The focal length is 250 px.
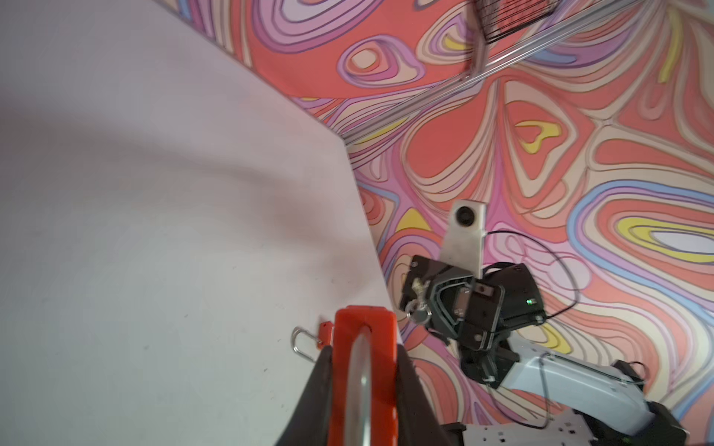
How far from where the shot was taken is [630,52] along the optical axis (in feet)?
2.073

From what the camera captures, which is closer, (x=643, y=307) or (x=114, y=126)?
(x=114, y=126)

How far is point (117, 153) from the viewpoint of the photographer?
0.723ft

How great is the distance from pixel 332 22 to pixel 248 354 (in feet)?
1.731

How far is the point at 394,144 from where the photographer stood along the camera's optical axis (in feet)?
2.757

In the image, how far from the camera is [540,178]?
27.14 inches

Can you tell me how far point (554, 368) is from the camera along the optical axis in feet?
1.103

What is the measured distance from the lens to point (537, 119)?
2.287 feet

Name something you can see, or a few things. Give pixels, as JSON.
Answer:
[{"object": "small ring", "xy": [415, 307]}]

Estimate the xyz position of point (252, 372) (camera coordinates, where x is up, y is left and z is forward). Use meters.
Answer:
(-0.159, 0.118, 0.275)

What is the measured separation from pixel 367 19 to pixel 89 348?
58.5 centimetres

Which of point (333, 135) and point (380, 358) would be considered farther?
point (333, 135)

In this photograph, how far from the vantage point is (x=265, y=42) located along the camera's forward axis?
1.503 feet

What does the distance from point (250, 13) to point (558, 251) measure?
0.856 metres

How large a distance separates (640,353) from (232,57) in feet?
3.550

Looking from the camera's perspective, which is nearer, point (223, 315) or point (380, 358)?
point (380, 358)

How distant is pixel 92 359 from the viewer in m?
0.169

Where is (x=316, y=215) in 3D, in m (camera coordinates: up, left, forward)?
(0.006, 0.088, 0.511)
